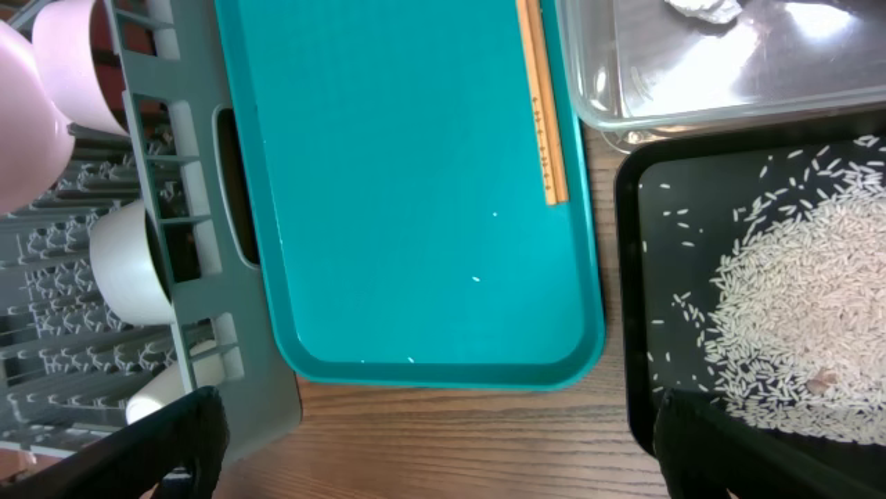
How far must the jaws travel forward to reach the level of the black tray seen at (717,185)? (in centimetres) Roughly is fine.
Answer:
18 centimetres ahead.
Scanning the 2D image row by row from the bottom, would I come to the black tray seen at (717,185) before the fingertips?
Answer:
No.
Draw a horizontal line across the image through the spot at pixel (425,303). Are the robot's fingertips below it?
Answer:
Yes.
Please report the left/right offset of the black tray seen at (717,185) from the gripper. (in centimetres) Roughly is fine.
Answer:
It comes to 16 centimetres to the right.
